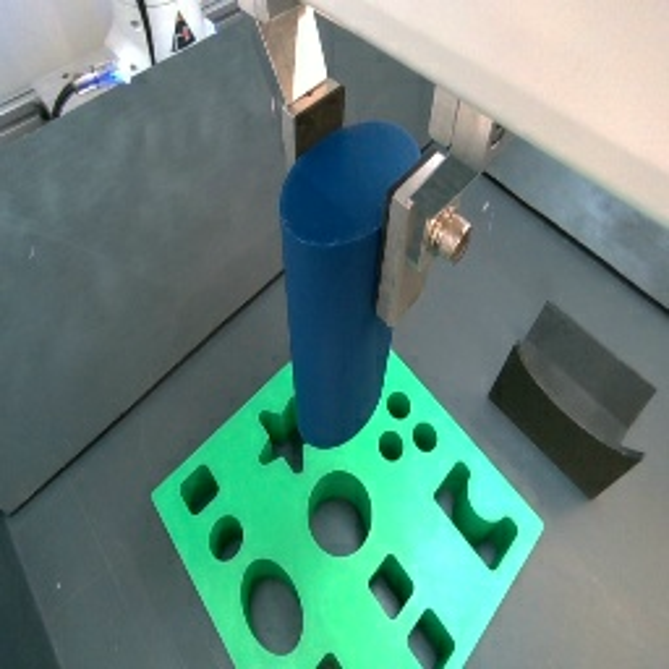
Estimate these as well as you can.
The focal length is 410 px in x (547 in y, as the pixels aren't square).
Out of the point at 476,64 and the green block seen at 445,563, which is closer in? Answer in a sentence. Comparing the point at 476,64 and the green block seen at 445,563, the smaller distance from the camera belongs to the point at 476,64.
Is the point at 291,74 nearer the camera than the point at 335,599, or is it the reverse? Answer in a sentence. Out of the point at 291,74 and the point at 335,599, closest to the camera is the point at 291,74.
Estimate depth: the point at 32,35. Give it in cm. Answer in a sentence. The point at 32,35 sits 62.6cm from the camera.
